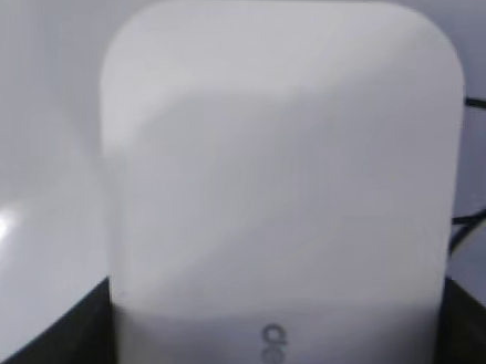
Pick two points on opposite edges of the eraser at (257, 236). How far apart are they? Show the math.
Actual span ≈ 5.8 cm
Edges: (114, 236), (448, 236)
Span in pixels = 448 − 114 = 334 px
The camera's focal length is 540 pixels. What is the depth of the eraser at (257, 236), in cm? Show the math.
Depth = focal length × actual span / span in pixels = 540 × 5.8 / 334 = 9.4 cm
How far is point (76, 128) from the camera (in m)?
0.139
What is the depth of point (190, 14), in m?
0.085
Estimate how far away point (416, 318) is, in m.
0.098
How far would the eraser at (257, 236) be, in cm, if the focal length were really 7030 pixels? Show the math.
Depth = focal length × actual span / span in pixels = 7030 × 5.8 / 334 = 122.1 cm
